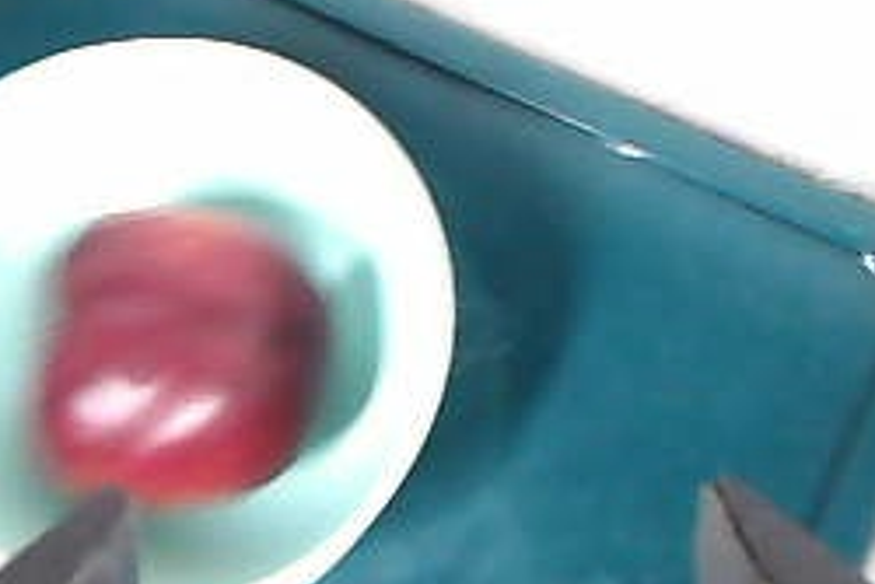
Question: Which way must the dark green tray seen at (687, 309) move to reach the apple seen at (190, 323), left or right?
A. left B. right
Answer: A. left

Question: The dark green tray seen at (687, 309) is fixed in place; which horizontal direction should the teal bowl seen at (138, 124) be shifted to reach it?
A. right B. left
Answer: A. right

Question: Would a 41 millimeters gap between the fingers be too small for the apple seen at (190, 323)?
A. Yes B. No
Answer: A. Yes

Question: In this photo, would you say the teal bowl seen at (138, 124) is down or up from the apple seen at (190, 323)?
A. up B. down
Answer: A. up

Question: When the teal bowl seen at (138, 124) is moved to the dark green tray seen at (687, 309), is the motion up or down in the image?
A. up B. down
Answer: B. down

